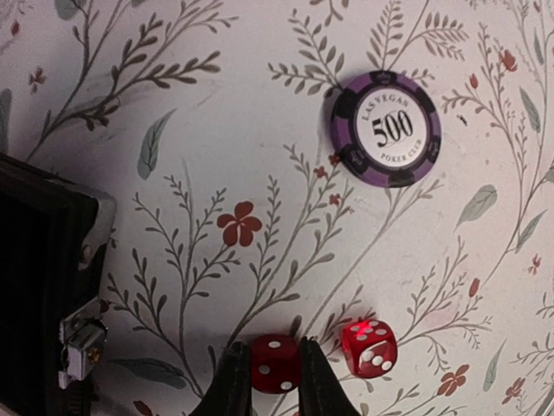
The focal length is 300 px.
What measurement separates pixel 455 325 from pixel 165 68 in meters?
0.15

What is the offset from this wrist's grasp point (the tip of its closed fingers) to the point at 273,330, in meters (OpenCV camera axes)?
(-0.001, -0.008, 0.003)

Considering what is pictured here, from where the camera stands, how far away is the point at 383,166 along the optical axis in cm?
8.9

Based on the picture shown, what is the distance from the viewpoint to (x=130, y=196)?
9.1 cm

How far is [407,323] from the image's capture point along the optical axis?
100 mm

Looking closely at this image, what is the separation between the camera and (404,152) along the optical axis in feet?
0.29

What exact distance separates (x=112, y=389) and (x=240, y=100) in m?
0.12

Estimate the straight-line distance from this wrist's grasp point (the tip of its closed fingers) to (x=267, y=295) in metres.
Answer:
0.02

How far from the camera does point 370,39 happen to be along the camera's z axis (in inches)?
3.69

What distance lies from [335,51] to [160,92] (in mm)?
62

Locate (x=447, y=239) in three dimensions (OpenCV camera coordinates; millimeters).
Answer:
(66, 14, 100)

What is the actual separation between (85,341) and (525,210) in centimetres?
17.9

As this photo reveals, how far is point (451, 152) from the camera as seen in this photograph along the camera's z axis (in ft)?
0.32

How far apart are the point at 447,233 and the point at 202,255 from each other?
0.09 metres

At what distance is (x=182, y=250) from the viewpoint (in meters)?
0.09

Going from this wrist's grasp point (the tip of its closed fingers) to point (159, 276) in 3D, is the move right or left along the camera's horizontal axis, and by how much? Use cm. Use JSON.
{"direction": "left", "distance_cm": 3.9}

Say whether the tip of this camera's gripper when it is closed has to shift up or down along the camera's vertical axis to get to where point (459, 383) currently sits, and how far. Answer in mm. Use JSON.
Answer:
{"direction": "down", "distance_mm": 35}

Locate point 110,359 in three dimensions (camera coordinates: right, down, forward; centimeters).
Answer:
(-6.5, 6.1, 9.3)

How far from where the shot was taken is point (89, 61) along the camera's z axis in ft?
0.28

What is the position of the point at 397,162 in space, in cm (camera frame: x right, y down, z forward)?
(4.0, -1.3, 9.0)

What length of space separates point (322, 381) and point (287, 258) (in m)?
0.04

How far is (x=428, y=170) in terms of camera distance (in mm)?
91
